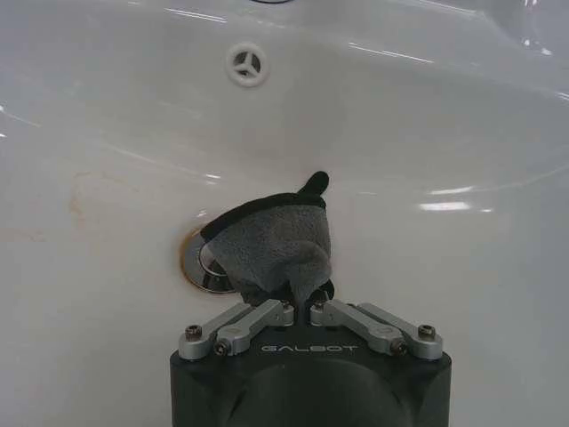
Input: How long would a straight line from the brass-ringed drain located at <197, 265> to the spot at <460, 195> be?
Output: From the brass-ringed drain located at <197, 265> to the spot at <460, 195> it is 20 centimetres.
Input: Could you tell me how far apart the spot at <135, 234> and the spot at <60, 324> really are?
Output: The distance of the spot at <135, 234> from the spot at <60, 324> is about 7 centimetres.
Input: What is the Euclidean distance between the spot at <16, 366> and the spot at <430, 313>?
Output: The spot at <16, 366> and the spot at <430, 313> are 27 centimetres apart.
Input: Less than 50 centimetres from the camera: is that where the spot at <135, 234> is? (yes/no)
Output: yes
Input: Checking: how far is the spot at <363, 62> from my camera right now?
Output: The range from the camera to the spot at <363, 62> is 22 centimetres.
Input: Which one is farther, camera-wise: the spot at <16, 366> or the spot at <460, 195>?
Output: Between the spot at <16, 366> and the spot at <460, 195>, the object deeper in the scene is the spot at <460, 195>.
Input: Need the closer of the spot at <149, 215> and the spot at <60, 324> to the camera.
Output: For the spot at <149, 215> versus the spot at <60, 324>, closer to the camera is the spot at <60, 324>.
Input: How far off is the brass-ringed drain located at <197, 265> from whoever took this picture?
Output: The depth of the brass-ringed drain located at <197, 265> is 24 centimetres.
